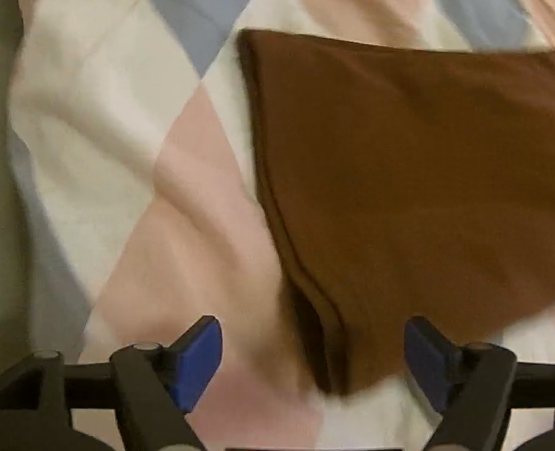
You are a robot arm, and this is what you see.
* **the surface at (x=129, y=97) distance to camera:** 9 in
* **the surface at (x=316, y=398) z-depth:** 9 in
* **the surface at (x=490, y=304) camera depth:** 9 in
